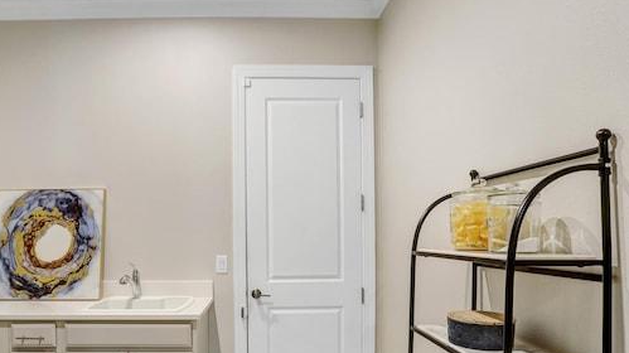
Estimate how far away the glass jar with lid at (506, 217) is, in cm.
116.1
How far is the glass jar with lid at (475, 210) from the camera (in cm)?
125.0
